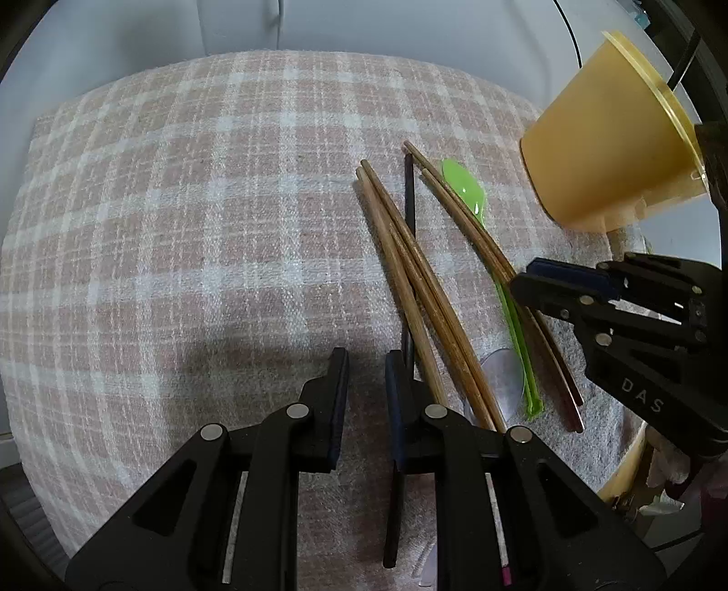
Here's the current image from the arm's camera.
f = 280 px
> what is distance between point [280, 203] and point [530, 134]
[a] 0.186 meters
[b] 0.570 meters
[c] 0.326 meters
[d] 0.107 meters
a
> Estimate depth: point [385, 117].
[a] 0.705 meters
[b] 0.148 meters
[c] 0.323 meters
b
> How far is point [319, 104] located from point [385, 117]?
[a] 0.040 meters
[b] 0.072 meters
a
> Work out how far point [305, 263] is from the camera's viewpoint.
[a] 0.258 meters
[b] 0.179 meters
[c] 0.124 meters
c
